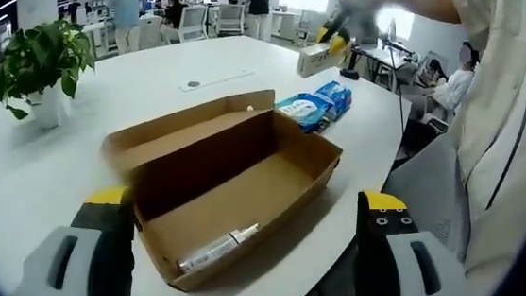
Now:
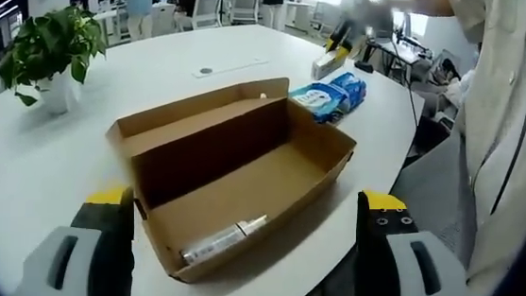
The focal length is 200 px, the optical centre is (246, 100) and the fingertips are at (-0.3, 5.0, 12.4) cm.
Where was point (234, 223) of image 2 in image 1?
[227, 232]
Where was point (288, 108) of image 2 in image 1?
[274, 119]
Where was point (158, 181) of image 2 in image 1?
[152, 194]
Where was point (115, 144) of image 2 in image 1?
[108, 158]
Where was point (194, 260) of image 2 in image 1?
[190, 269]
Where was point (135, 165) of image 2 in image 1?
[128, 179]
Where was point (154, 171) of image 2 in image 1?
[147, 185]
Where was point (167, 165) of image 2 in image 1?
[160, 178]
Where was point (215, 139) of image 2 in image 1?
[206, 152]
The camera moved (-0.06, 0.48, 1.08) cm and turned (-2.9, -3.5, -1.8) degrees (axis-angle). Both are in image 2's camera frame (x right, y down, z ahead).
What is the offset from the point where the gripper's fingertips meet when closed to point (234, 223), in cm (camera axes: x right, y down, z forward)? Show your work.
Match in image 1: (227, 232)
Lens distortion: too large to triangulate
Depth by eye ≈ 23.6 cm
Right of the camera ≈ -1.6 cm
Down from the camera ≈ 16.9 cm
From the fingertips = (right, down, depth) - fingertips = (-1.6, 16.9, 23.6) - (-0.3, 5.0, 12.4) = (-1.3, 11.9, 11.2) cm
Between the fingers? no
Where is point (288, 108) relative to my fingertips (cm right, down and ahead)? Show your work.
Match in image 1: (274, 119)
Lens distortion: small
Without the rotation = (274, 119) rotated by (2.9, 3.5, 1.8) degrees = (286, 110)
Disparity in x = 286 - 288 = -2 px, too small to triangulate
Depth by eye ≈ 35.9 cm
Right of the camera ≈ 7.7 cm
Down from the camera ≈ 1.4 cm
From the fingertips = (right, down, depth) - fingertips = (7.7, 1.4, 35.9) - (-0.3, 5.0, 12.4) = (8.0, -3.6, 23.5) cm
Between the fingers? no
